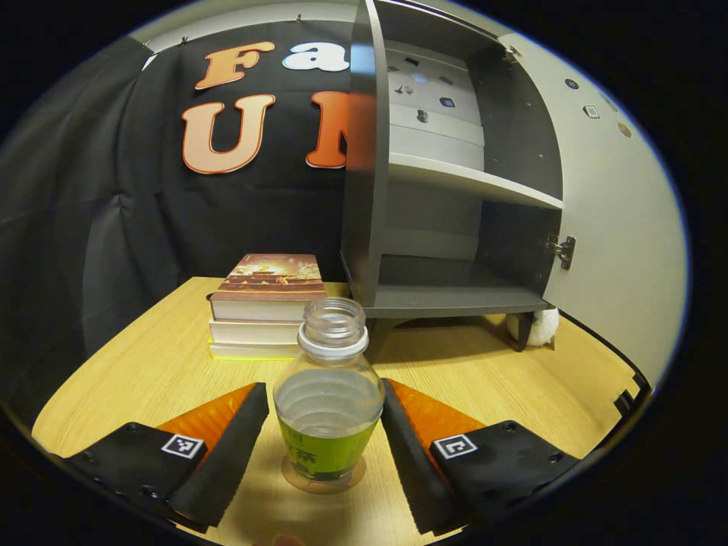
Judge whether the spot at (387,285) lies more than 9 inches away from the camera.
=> yes
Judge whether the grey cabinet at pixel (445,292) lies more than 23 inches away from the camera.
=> no
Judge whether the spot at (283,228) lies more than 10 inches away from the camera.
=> yes
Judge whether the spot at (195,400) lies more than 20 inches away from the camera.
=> no
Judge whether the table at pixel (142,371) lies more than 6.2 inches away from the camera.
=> yes
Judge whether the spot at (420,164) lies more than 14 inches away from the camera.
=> no
